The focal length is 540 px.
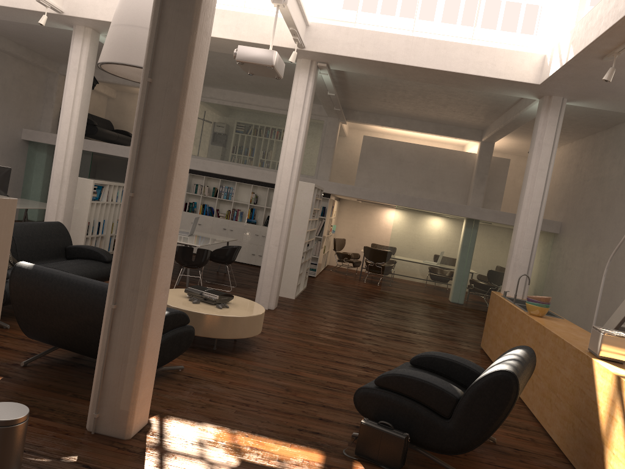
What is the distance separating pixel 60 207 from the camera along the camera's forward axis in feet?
37.3

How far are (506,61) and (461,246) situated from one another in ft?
24.7

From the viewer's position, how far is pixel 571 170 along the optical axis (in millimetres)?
15360

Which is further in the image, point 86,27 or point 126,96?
point 126,96

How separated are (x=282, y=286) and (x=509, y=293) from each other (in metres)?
4.98

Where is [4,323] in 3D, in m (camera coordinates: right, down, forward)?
(-3.92, 1.14, 6.90)

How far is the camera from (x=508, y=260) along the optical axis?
10.5 metres

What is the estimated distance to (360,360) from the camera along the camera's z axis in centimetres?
835

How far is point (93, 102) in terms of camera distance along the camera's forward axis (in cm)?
2096

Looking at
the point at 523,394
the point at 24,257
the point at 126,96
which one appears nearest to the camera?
the point at 523,394

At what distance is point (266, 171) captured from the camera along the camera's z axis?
1635 centimetres

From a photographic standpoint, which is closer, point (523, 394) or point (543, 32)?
point (523, 394)

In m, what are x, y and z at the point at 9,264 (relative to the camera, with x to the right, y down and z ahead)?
(-4.37, 0.44, 7.81)

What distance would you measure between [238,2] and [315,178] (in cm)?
696

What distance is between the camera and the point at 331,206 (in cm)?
1751

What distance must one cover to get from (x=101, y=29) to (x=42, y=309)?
7642 millimetres

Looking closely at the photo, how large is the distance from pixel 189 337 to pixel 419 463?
2.91 m

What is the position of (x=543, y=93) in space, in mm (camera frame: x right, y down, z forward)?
(4274, -2603, 10014)

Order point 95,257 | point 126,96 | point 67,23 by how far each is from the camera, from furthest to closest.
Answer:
point 126,96 → point 67,23 → point 95,257

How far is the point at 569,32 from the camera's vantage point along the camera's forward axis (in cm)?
820

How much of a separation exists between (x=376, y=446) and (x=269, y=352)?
10.5 ft

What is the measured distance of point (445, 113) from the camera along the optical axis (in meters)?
14.9

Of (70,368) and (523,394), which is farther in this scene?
(523,394)
